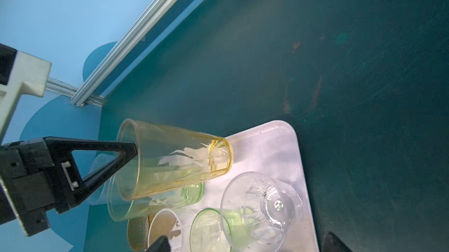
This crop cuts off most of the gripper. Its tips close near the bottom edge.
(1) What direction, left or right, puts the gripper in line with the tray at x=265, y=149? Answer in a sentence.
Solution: The lateral correction needed for the tray is to the right.
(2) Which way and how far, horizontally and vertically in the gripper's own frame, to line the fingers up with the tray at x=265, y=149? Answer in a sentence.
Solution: To line the gripper up with the tray at x=265, y=149 in its own frame, it should move 4.3 cm right and 5.2 cm down.
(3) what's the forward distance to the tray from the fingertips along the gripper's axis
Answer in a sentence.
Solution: The gripper's remaining advance to be level with the tray is 19.7 cm.
